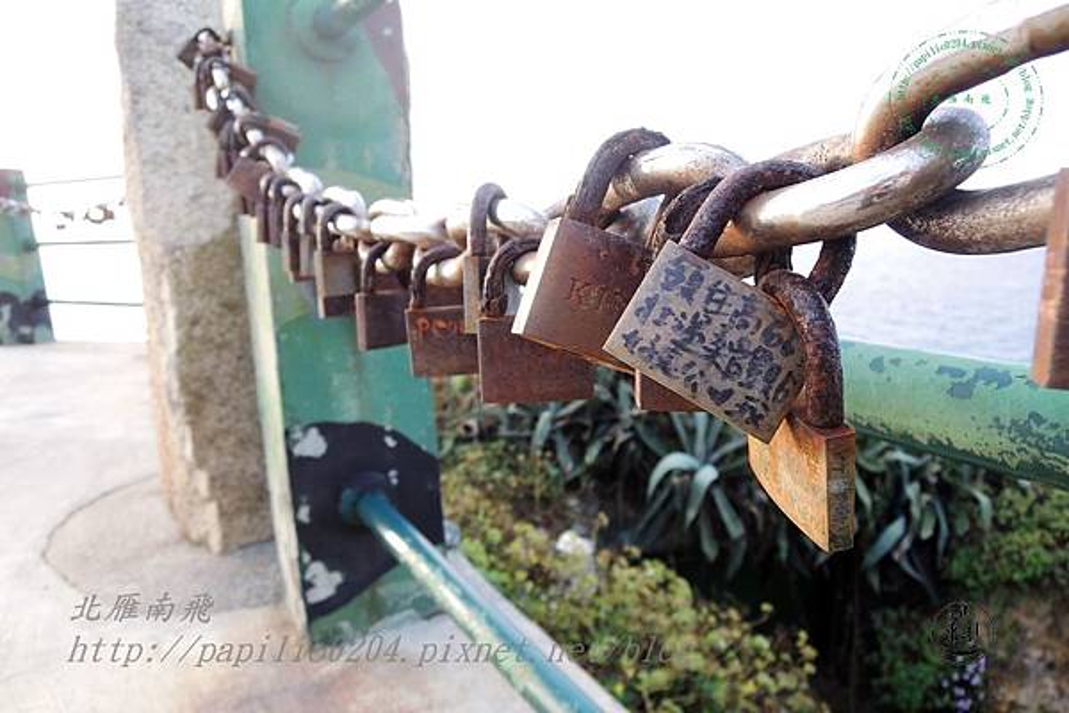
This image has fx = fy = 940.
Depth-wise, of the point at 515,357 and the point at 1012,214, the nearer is the point at 1012,214.
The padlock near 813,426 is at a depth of twenty-four centimetres.
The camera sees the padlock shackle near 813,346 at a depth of twenty-four centimetres.
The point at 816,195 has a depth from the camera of twenty-three centimetres.
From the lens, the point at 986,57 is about twenty-two centimetres away.
